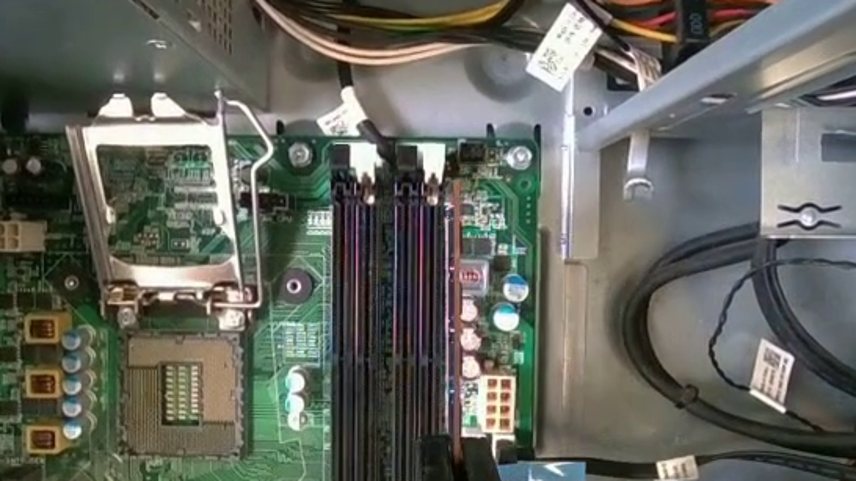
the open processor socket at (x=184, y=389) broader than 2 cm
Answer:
Yep.
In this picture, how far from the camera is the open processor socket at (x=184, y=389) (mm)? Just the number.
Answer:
206
